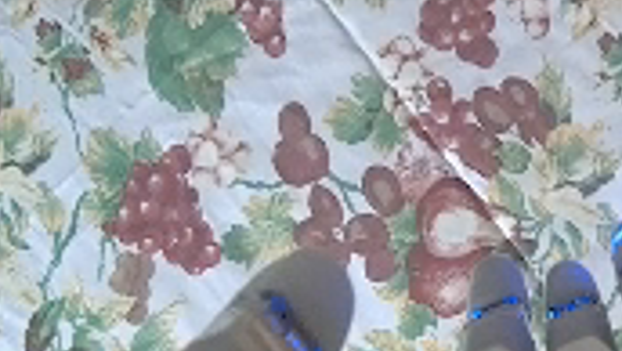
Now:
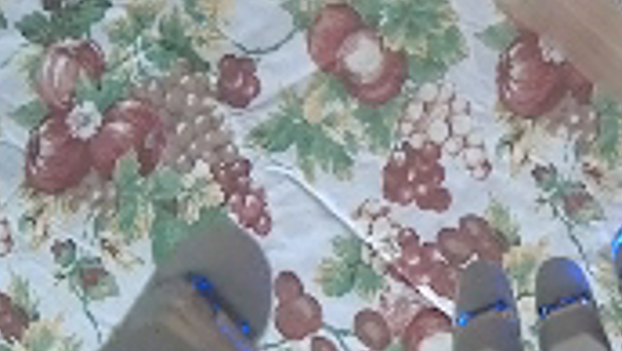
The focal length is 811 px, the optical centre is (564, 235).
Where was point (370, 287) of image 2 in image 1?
[388, 140]
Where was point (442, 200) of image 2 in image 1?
[487, 54]
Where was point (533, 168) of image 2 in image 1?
[600, 35]
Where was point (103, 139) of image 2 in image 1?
out of view
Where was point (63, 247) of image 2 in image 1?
[48, 29]
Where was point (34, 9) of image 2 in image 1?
out of view
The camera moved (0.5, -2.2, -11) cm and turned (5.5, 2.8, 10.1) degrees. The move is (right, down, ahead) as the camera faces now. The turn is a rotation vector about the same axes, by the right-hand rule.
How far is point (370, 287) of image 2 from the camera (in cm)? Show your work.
In image 1: (388, 140)
Lens distortion: small, but non-square pixels can throw off triangulation
Estimated depth ≈ 68.4 cm
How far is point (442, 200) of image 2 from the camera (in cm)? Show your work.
In image 1: (487, 54)
Lens distortion: small, but non-square pixels can throw off triangulation
Estimated depth ≈ 68.9 cm
